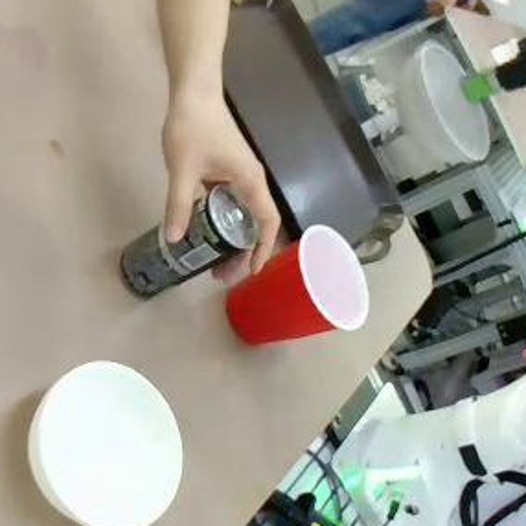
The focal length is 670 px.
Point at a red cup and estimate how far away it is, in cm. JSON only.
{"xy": [311, 287], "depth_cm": 54.1}
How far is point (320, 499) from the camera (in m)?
0.848
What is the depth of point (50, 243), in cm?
48.8
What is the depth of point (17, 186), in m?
0.476
